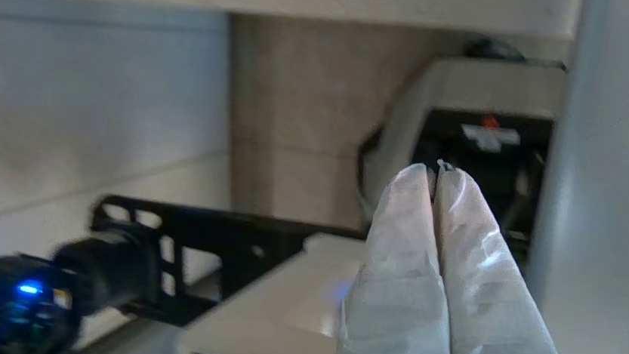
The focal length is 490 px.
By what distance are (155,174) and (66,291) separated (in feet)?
2.626

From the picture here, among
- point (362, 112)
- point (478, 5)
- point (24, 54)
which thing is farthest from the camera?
point (362, 112)

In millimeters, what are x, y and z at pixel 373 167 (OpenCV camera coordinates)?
(143, -21, 1155)

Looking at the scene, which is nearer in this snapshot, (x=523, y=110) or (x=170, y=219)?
(x=170, y=219)

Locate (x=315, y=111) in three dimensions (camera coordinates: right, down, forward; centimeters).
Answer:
(0.7, -18.2, 139.2)

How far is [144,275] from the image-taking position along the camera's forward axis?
595 mm

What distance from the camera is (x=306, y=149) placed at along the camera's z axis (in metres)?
1.442

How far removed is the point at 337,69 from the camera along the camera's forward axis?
132.6 centimetres

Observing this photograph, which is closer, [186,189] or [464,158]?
[464,158]

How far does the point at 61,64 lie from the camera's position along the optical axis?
101.9 centimetres

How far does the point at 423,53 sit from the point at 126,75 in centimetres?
68.9

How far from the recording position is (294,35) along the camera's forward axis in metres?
1.356

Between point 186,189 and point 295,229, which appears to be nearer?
point 295,229

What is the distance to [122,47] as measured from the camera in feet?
3.713

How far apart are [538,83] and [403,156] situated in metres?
0.329

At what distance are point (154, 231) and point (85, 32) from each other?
2.017ft

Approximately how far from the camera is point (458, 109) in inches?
40.82

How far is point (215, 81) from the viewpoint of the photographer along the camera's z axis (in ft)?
4.639

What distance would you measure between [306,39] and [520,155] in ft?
2.172

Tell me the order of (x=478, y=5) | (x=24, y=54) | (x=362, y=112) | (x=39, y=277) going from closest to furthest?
(x=478, y=5) → (x=39, y=277) → (x=24, y=54) → (x=362, y=112)

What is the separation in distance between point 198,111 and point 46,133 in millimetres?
416

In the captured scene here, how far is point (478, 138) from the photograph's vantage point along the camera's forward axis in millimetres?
1027

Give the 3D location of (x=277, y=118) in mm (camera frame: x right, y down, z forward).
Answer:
(-102, -167, 1458)
